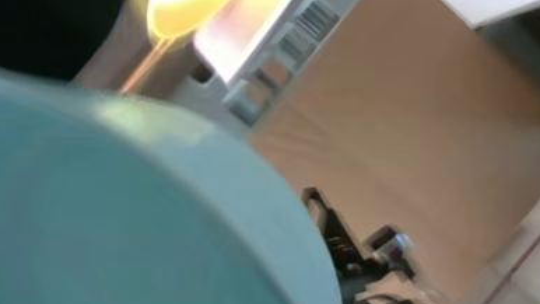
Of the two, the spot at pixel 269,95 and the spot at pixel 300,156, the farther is the spot at pixel 300,156.
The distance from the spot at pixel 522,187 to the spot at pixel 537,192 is 4.8 centimetres.
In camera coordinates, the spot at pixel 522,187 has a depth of 109.5 centimetres.
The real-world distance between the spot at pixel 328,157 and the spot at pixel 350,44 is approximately 26.4 centimetres.
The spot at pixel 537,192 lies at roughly 109.8 centimetres from the camera.
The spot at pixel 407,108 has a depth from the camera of 104.5 centimetres.
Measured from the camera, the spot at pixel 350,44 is 101.9 centimetres away.
